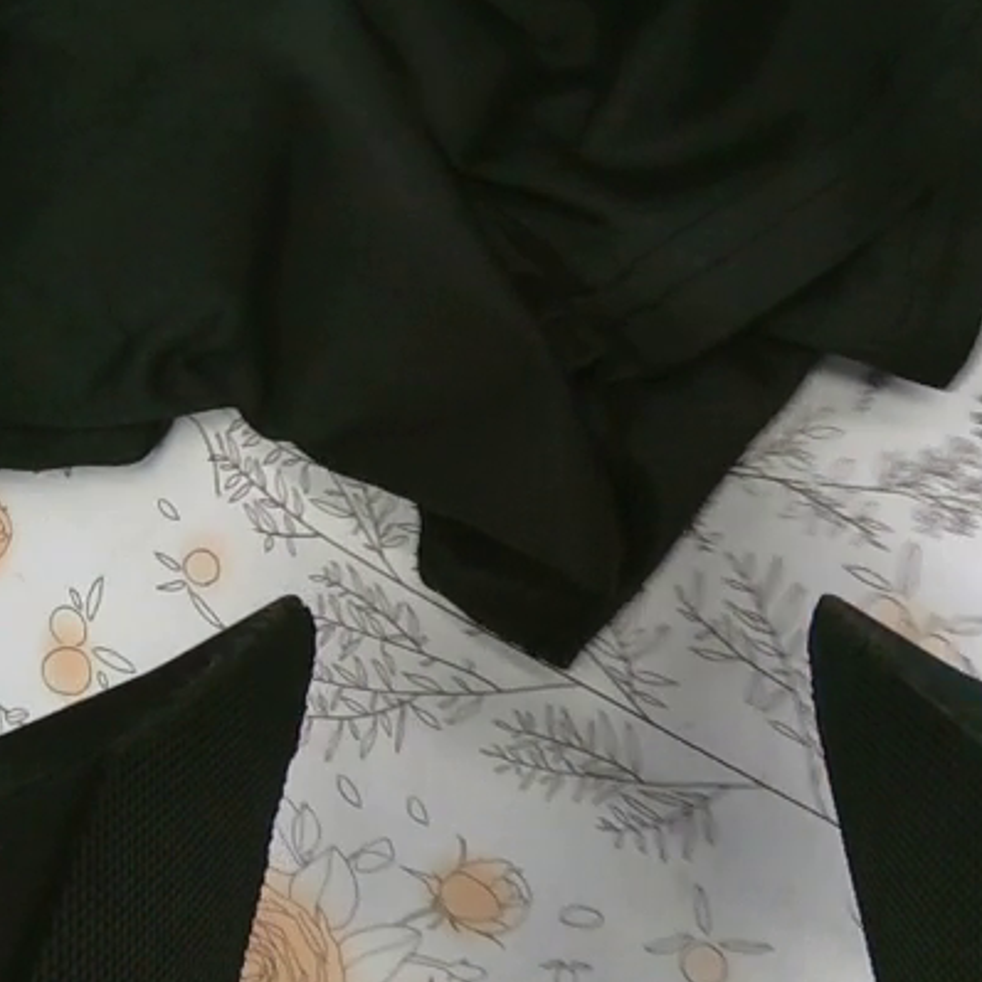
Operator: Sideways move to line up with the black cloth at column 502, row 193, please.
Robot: I'd say 0.01 metres left.
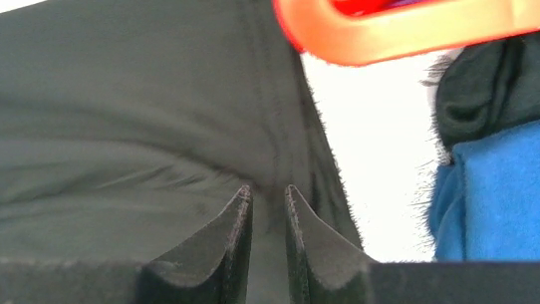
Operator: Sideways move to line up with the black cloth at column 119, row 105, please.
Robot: I'd say 0.08 metres left.
